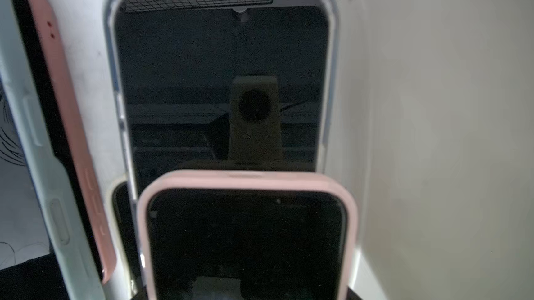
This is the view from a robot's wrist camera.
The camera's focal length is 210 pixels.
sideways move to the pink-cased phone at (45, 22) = left by 9.1 cm
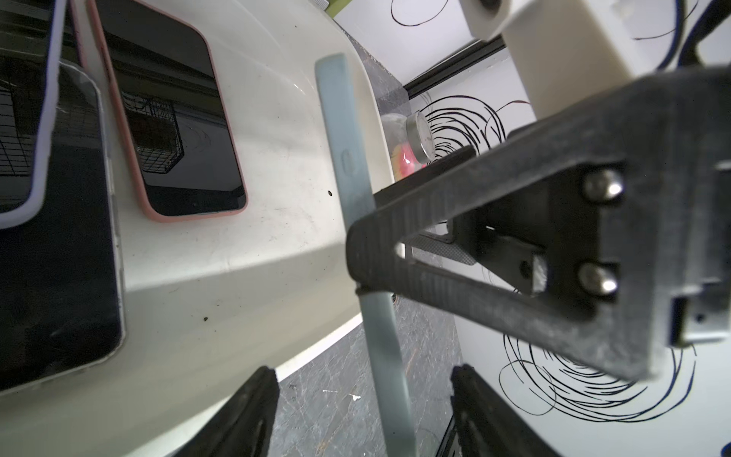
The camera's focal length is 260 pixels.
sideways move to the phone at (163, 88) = left by 14.4 cm
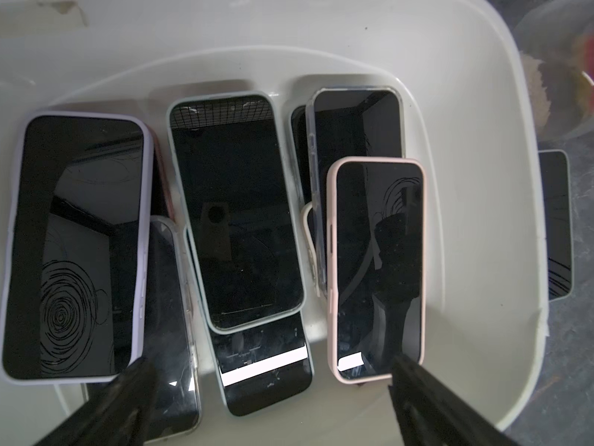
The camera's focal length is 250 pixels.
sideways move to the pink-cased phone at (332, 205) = right by 4.2 cm
